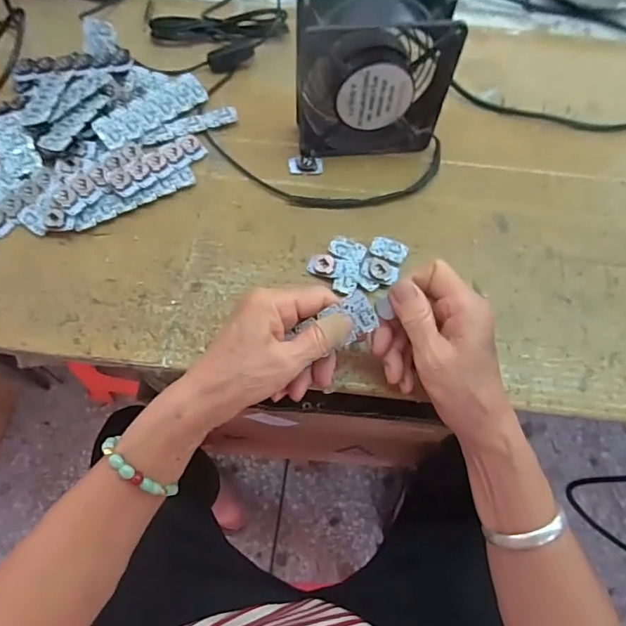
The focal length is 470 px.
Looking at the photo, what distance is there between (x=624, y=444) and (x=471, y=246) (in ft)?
3.331

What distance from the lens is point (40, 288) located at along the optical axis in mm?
381

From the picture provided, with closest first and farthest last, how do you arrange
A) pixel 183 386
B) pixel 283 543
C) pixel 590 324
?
pixel 183 386 < pixel 590 324 < pixel 283 543

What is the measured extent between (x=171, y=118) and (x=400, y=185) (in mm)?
218

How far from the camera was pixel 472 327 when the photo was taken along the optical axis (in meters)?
0.300

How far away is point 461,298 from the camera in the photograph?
0.308 m

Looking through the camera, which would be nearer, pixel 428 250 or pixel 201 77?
pixel 428 250

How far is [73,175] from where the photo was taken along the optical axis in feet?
1.336

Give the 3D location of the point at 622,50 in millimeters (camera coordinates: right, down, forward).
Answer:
(319, -268, 515)

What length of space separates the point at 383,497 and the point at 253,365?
879 millimetres

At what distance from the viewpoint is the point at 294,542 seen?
0.980m

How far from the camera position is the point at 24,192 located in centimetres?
41.0

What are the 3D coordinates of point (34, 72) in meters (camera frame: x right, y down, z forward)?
(-0.261, -0.224, 0.462)

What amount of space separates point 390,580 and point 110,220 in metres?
0.459

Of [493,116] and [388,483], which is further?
[388,483]

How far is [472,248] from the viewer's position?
1.353ft

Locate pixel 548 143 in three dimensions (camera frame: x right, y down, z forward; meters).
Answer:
(0.225, -0.160, 0.469)

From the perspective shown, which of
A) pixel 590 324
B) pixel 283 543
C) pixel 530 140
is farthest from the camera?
pixel 283 543

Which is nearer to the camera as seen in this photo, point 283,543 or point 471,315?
point 471,315

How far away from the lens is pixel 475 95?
0.482m

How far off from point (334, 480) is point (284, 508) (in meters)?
0.127

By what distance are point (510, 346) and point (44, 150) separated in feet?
1.392

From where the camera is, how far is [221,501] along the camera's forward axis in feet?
3.204
